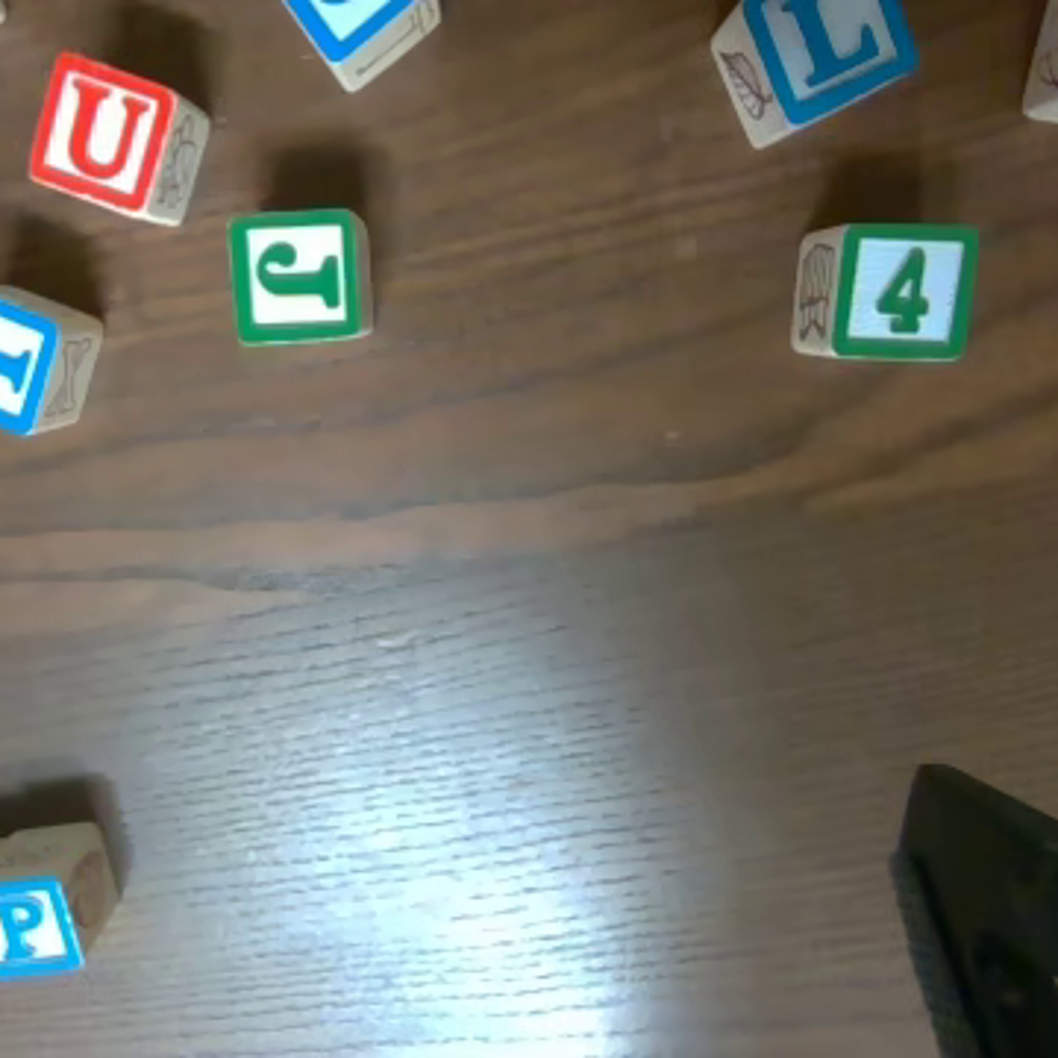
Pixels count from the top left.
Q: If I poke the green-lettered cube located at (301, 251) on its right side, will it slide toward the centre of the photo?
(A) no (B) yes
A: (A) no
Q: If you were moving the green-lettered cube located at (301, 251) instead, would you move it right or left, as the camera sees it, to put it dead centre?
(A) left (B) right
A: (B) right
